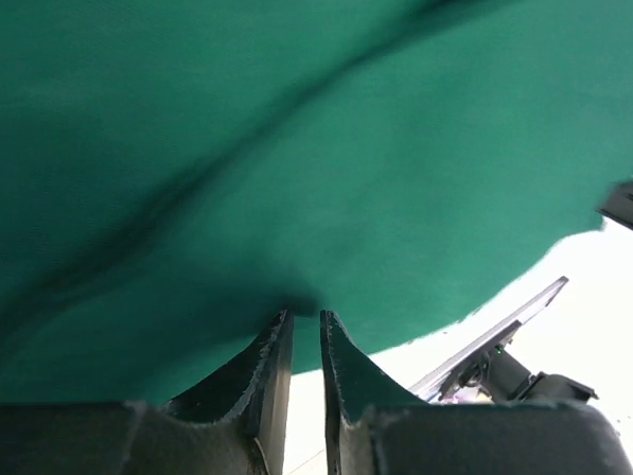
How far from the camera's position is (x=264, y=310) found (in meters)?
0.143

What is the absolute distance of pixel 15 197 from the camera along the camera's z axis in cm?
7.4

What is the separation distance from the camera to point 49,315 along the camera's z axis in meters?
0.091

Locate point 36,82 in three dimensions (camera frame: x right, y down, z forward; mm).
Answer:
(-44, -24, 66)

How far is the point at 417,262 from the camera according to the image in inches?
7.27

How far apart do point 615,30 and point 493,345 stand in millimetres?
518

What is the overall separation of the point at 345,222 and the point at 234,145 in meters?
0.054

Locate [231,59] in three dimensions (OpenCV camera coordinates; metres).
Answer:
(-0.017, -0.035, 0.083)

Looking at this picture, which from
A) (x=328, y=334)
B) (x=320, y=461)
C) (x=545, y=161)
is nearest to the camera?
(x=328, y=334)

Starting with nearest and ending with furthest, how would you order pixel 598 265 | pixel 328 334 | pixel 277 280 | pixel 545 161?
1. pixel 328 334
2. pixel 277 280
3. pixel 545 161
4. pixel 598 265

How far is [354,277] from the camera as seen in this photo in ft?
0.541

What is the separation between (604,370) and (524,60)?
844 millimetres

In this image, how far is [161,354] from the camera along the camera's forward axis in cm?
12.4

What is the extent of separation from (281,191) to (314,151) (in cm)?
1.4

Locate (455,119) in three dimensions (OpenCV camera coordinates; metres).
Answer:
(0.046, -0.039, 0.134)

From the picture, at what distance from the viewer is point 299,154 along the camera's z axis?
0.109 metres

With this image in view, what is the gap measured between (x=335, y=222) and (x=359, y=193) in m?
0.012

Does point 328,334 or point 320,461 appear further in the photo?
point 320,461

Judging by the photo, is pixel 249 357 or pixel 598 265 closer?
pixel 249 357

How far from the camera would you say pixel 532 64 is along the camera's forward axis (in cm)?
14.1

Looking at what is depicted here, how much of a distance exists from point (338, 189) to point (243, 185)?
0.034 metres

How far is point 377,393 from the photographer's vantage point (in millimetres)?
75

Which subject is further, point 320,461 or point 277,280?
point 320,461
